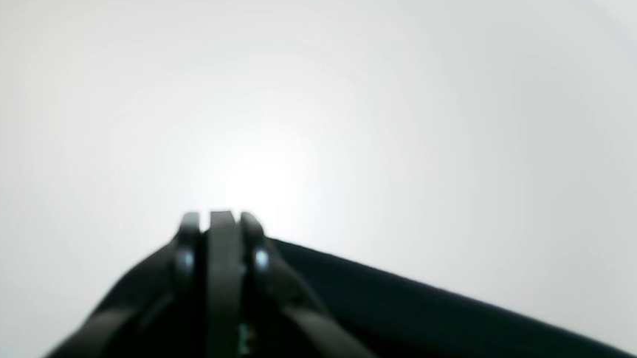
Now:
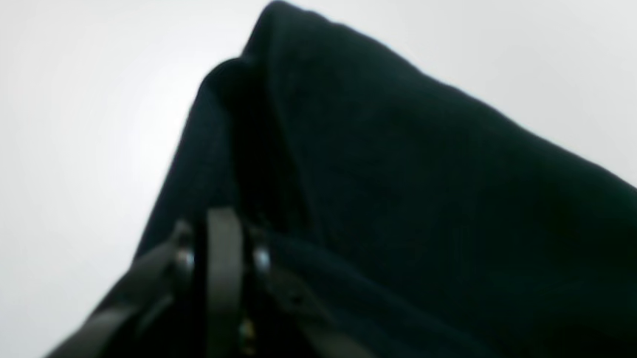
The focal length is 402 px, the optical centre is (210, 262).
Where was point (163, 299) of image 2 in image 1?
on the gripper
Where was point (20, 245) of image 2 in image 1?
out of view
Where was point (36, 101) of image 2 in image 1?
out of view
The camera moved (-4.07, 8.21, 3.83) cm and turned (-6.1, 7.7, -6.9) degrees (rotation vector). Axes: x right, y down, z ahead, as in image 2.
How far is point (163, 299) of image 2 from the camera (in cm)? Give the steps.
Same point in image 1: it moves with the camera, so can't triangulate
Depth: about 9.1 cm
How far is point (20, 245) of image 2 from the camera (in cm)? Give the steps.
Same point in image 1: out of view, so can't triangulate
Depth: about 13.6 cm
